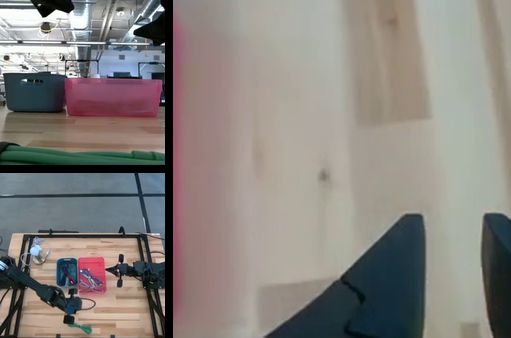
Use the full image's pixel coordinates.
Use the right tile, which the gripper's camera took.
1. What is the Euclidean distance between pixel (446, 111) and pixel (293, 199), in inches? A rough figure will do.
4 in
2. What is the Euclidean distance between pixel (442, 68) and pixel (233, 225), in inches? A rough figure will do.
5 in
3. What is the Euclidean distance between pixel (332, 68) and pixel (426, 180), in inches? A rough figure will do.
3 in
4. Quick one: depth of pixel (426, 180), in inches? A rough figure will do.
10 in
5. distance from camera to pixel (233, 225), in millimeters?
260 mm
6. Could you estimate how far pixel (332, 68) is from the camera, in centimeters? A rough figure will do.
28 cm
